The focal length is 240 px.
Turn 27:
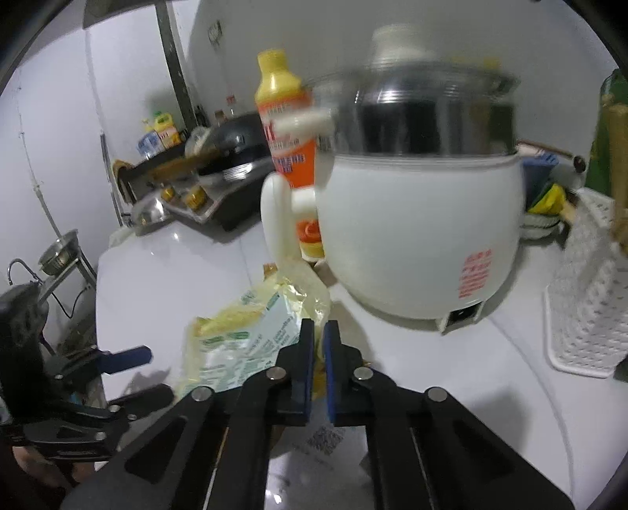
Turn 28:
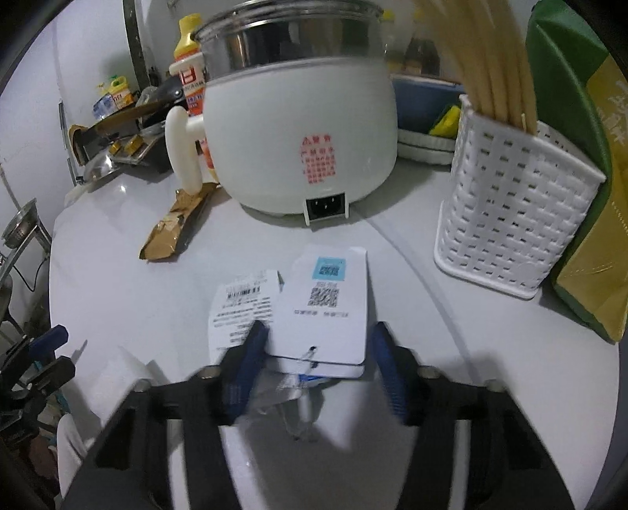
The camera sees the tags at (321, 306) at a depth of 12.8 centimeters.
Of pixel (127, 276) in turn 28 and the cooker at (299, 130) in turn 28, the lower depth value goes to the cooker at (299, 130) in turn 28.
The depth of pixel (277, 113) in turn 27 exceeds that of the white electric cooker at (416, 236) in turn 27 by 6.0 centimeters.
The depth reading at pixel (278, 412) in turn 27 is 6.2 centimeters.
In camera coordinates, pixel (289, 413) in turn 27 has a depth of 6.1 centimeters.
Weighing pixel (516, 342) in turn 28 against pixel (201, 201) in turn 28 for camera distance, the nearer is pixel (516, 342) in turn 28.
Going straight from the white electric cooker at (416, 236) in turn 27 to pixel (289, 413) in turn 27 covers 10.1 centimeters.
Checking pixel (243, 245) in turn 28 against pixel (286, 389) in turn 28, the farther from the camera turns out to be pixel (243, 245) in turn 28.
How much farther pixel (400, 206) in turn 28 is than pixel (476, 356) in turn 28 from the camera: 10.2 centimeters.
